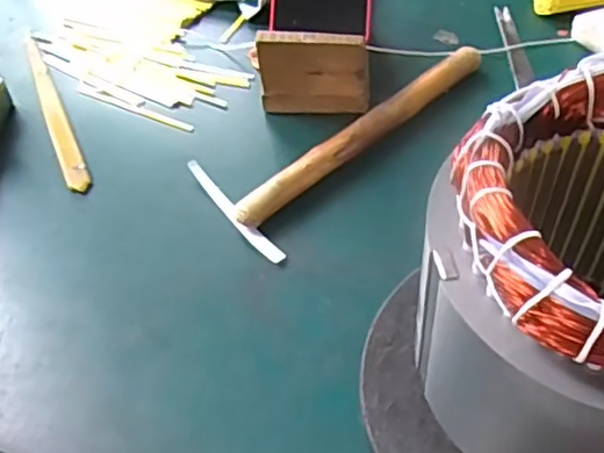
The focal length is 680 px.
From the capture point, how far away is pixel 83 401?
393mm

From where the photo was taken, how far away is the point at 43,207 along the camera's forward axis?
494 millimetres

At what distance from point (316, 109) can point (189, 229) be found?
0.463ft

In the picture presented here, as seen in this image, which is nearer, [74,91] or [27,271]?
[27,271]

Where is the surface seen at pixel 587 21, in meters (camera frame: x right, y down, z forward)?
(0.245, -0.176, 0.569)

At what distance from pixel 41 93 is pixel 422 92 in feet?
1.024

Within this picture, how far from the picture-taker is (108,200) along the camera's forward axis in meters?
0.495

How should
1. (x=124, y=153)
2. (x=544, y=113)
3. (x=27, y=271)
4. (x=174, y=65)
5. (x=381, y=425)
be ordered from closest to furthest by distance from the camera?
(x=544, y=113) → (x=381, y=425) → (x=27, y=271) → (x=124, y=153) → (x=174, y=65)

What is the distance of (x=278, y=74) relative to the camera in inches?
20.20

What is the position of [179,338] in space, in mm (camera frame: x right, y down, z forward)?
(-74, 68, 413)

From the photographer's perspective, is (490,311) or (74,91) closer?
(490,311)

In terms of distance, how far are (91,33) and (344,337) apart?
0.386m

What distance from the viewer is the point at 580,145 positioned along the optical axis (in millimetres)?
300

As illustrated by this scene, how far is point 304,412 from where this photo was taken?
377 millimetres

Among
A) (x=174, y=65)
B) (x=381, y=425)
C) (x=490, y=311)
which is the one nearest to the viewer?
(x=490, y=311)

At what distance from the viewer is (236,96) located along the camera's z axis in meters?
0.557

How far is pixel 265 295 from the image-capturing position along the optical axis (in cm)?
42.7

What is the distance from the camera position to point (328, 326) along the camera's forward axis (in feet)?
1.353

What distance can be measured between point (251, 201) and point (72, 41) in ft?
0.877

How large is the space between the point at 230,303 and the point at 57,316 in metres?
0.109

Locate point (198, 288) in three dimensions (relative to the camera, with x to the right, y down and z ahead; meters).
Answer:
(-0.066, 0.039, 0.434)

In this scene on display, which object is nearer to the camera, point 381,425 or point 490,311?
point 490,311

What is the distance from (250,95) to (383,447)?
31.4 cm
